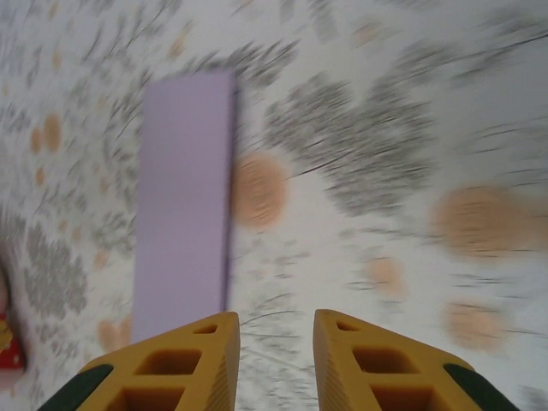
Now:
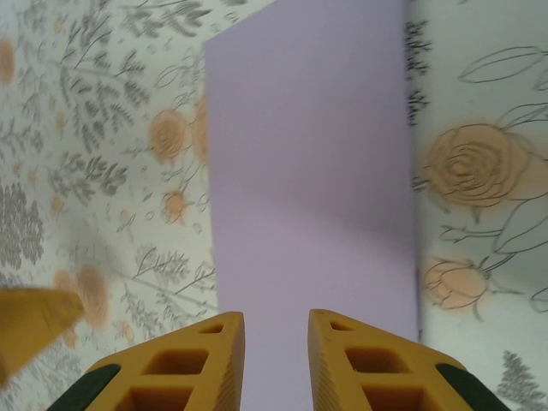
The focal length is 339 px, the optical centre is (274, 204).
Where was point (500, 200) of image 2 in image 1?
[505, 253]
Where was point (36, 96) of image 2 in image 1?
[81, 162]
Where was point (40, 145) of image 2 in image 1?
[84, 206]
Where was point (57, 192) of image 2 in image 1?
[101, 247]
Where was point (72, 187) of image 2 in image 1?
[115, 243]
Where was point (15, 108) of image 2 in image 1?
[61, 173]
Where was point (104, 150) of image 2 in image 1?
[145, 210]
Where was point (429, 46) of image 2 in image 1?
[431, 124]
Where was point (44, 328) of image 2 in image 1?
hidden
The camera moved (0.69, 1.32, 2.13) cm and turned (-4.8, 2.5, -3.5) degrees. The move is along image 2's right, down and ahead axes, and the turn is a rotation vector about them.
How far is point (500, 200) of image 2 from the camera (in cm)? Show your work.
Match in image 1: (505, 253)
Lens distortion: small
With the camera's turn undone = (505, 253) rotated by (4.8, -2.5, 3.5) degrees = (479, 236)
Disparity in y = 236 - 200 = 36 px
Pixels from centre = 236 - 204 = 32 px
Depth = (focal length * move down - pixels from centre * move ahead) / disparity = (339 * 1.32 - 32 * 2.13) / 36 = (447.48 - 68.16) / 36 = 379.32 / 36 = 10.5 cm
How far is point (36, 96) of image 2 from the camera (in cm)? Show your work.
Match in image 1: (81, 162)
Lens distortion: small
With the camera's turn undone = (81, 162) rotated by (4.8, -2.5, 3.5) degrees = (62, 119)
Disparity in x = 62 - 36 = 26 px
Pixels from centre = 62 - 274 = -212 px
Depth = (focal length * move right - pixels from centre * move ahead) / disparity = (339 * 0.69 - (-212) * 2.13) / 26 = (233.91 - (-451.56)) / 26 = 685.47 / 26 = 26.4 cm
